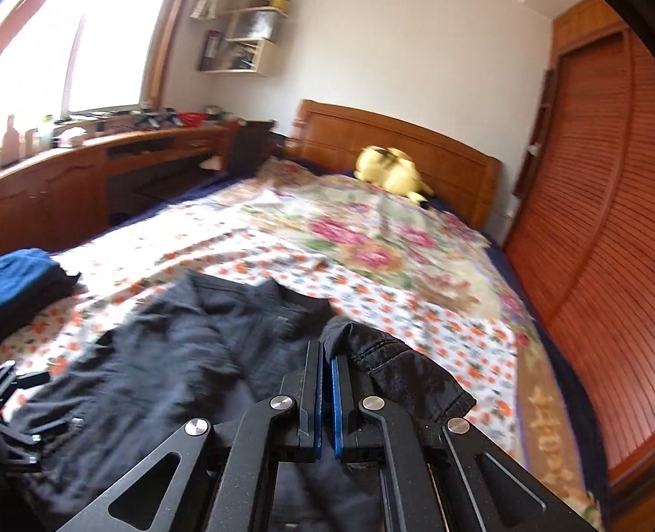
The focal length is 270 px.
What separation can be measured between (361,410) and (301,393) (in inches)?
0.80

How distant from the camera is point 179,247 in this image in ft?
2.024

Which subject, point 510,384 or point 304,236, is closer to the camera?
point 510,384

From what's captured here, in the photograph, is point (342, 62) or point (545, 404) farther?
point (342, 62)

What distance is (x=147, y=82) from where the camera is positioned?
1.269 meters

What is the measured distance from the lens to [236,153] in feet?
4.311

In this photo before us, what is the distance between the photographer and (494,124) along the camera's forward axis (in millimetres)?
1434

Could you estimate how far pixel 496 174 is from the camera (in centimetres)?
152.8

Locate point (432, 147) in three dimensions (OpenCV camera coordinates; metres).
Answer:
(0.691, -0.785, 1.588)

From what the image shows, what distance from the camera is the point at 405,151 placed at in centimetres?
163.5

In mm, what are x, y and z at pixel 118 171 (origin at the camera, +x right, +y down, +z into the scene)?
(-1037, -486, 1009)

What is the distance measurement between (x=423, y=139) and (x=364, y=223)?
95.8 cm

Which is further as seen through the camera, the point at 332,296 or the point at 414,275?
the point at 414,275

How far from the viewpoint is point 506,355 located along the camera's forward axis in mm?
499

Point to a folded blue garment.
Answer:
(12, 288)

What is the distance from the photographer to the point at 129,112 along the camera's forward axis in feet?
3.882

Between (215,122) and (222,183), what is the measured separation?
0.983 meters

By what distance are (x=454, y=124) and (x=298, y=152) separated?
1.107 metres
